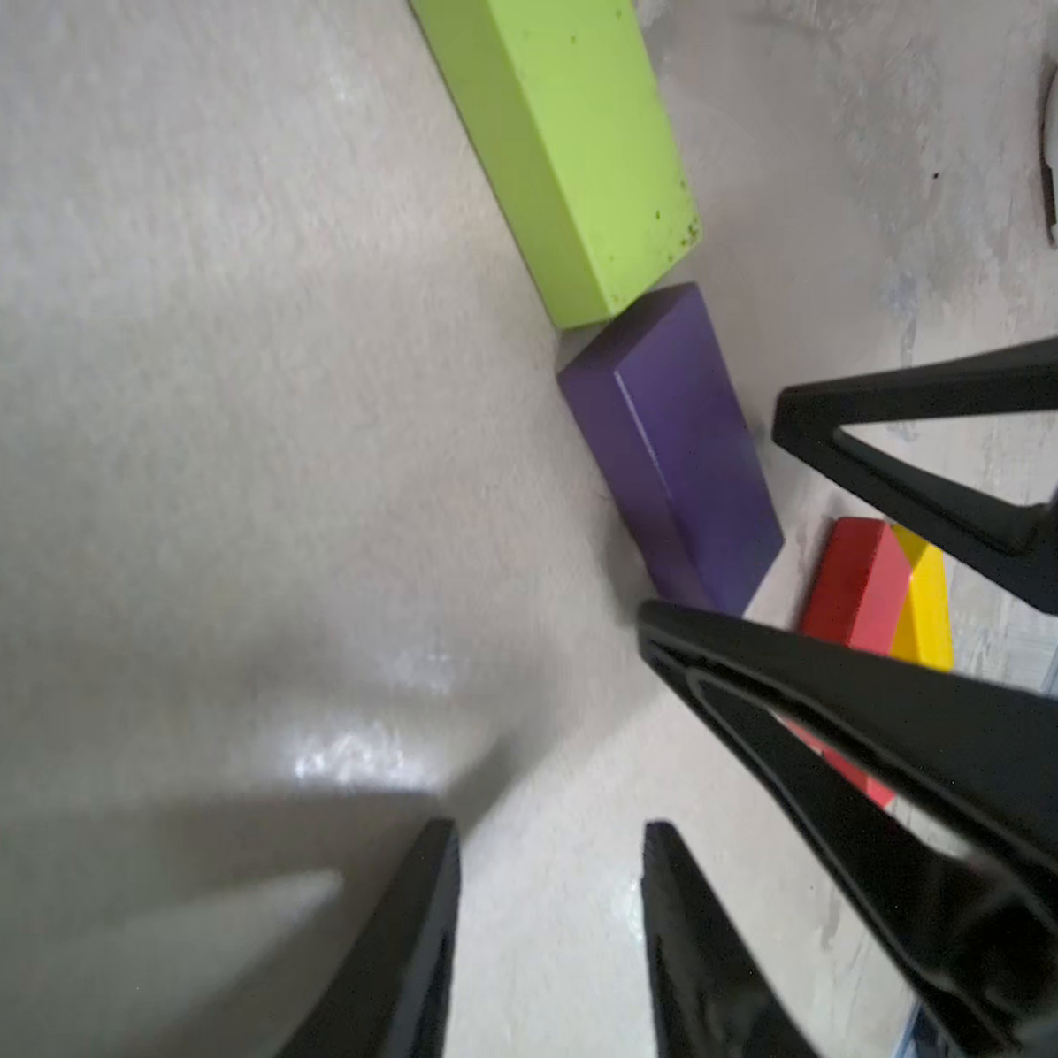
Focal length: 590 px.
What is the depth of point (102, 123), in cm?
6.3
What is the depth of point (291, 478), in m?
0.078
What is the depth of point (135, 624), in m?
0.068
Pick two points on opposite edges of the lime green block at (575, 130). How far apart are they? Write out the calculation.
Actual size ≈ 3.1 cm
Opposite edges: (486, 170), (658, 94)
Size in pixels = √((658 − 486)² + (170 − 94)²) = 188 px
